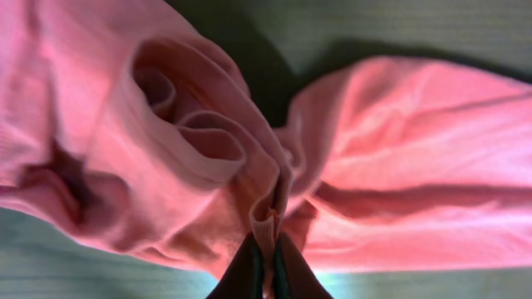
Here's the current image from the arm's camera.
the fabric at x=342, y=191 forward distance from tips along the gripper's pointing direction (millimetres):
89
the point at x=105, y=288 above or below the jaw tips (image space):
below
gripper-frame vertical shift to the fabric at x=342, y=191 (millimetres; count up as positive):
-39
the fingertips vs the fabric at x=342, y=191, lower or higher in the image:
lower
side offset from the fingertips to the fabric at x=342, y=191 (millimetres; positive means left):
-54
